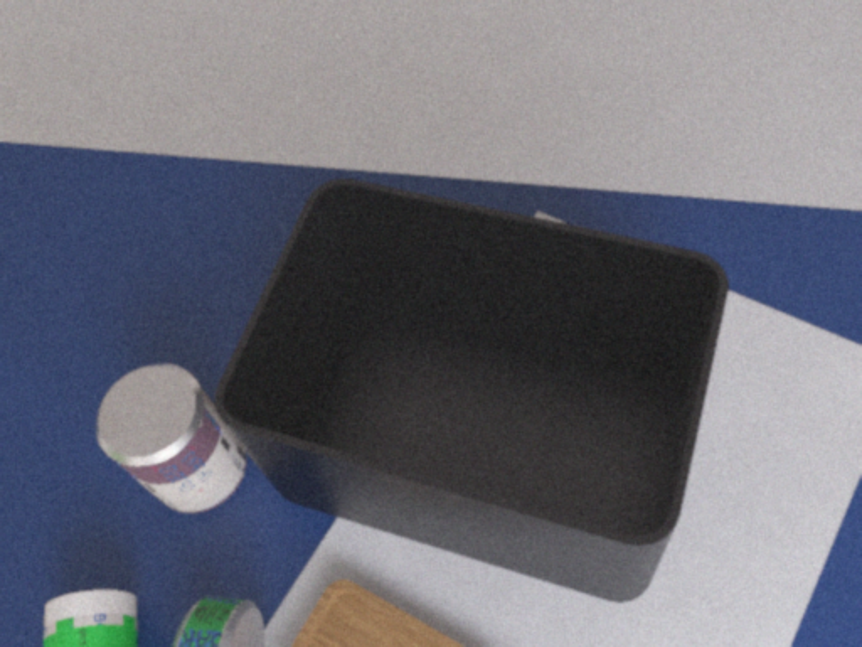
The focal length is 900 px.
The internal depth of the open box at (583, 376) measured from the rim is 138 mm.
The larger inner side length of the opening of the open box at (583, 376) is 276 mm.
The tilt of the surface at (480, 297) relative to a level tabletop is 90°.
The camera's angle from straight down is 30°.
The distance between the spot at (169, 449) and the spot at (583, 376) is 308 mm.
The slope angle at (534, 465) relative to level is 0°.
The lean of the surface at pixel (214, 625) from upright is 63°.
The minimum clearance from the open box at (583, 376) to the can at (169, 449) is 22 mm.
